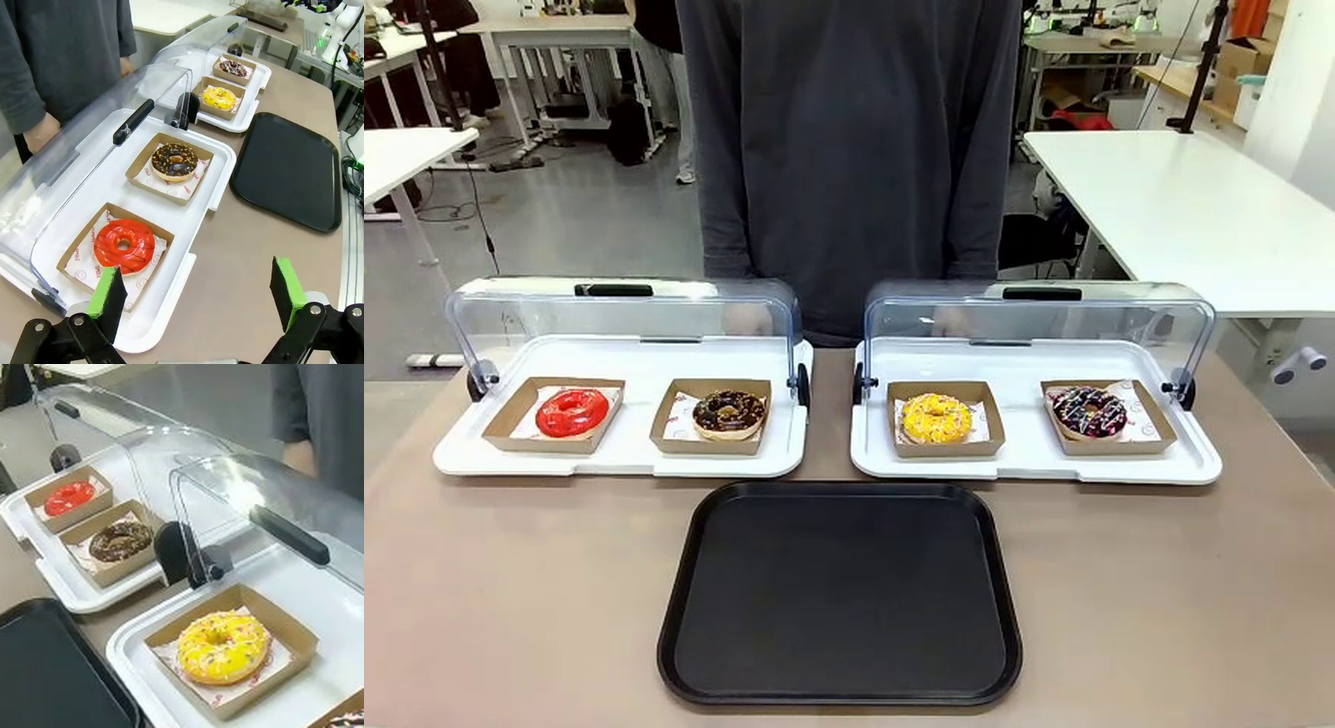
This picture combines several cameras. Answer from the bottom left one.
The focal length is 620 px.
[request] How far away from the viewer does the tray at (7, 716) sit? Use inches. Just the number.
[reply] 25.4
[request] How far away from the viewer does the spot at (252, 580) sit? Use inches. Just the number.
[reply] 28.2
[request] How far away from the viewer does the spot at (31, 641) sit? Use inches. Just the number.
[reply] 29.4
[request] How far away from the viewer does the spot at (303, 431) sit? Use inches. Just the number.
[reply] 35.2
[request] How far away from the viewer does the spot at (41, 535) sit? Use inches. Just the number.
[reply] 37.7
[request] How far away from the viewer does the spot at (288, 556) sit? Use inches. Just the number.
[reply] 28.8
